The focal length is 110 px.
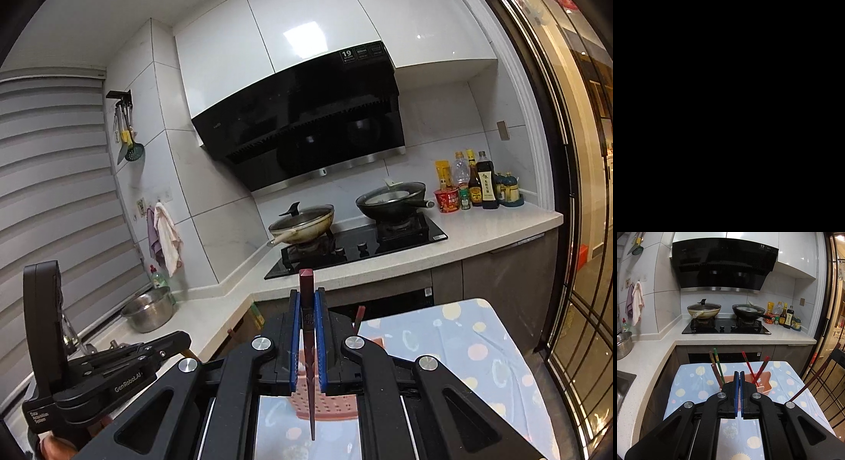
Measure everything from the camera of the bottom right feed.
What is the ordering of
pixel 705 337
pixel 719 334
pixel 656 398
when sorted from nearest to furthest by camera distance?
pixel 656 398, pixel 705 337, pixel 719 334

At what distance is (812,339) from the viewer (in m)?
0.894

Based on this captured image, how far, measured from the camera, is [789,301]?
48.54 inches

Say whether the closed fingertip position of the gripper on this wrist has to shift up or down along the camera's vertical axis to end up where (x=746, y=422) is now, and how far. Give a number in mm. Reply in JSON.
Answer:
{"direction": "down", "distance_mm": 245}

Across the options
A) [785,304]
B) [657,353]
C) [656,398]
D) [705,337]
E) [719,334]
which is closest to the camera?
[656,398]

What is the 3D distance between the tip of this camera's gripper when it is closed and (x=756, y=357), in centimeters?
78.7

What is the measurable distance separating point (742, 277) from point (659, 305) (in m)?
0.809

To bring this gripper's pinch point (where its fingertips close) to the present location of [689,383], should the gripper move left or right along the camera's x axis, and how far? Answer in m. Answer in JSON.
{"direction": "left", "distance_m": 0.211}

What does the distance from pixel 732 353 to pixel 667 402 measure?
594 millimetres

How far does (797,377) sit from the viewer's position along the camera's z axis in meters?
0.532

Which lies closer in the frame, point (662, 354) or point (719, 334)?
point (662, 354)

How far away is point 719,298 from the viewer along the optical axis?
115.0cm

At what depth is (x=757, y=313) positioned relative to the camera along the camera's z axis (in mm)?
872

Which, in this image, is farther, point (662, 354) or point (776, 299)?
point (776, 299)

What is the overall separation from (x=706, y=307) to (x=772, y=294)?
0.855m

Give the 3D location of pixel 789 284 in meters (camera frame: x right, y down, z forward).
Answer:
(0.767, -0.820, 1.113)

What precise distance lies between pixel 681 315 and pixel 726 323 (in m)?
0.589

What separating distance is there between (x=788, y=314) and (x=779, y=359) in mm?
520

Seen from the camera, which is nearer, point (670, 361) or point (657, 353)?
point (657, 353)

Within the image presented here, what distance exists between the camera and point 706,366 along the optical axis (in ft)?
1.841

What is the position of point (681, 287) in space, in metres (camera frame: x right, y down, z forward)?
(-0.547, -0.633, 0.960)

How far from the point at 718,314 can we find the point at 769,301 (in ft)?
2.130

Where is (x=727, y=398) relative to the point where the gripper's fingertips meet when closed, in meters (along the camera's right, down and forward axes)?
(-0.014, 0.006, -0.052)

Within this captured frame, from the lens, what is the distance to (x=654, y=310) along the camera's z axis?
23.28 inches

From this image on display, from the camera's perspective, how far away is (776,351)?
87.7 centimetres

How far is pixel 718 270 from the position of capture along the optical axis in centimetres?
84.5

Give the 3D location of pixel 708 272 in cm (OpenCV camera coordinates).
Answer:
(-23.0, -71.0, 85.0)
